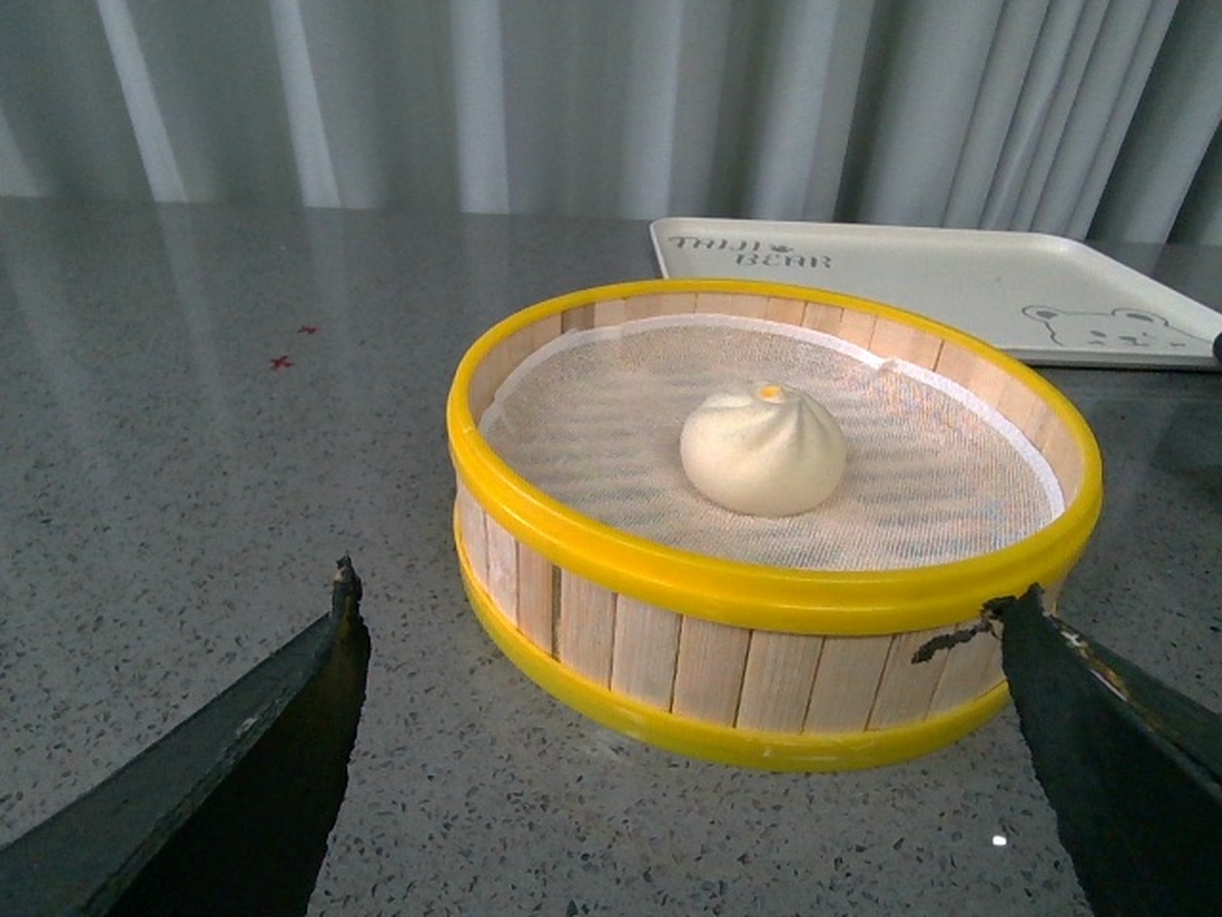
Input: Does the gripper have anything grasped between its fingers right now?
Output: No, nothing is grasped
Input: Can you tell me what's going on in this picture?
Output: A pleated white bun sits in a yellow-rimmed wooden steamer basket on a speckled grey surface, with a white bear-themed tray behind it and two dark gripper fingers in front.
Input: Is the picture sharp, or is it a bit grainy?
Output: A bit grainy
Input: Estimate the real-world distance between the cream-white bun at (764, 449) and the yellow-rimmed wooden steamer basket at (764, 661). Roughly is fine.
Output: Straight line: 9 cm.
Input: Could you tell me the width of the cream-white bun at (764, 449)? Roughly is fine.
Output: 6 cm
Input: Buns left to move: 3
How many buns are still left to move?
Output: 3 buns
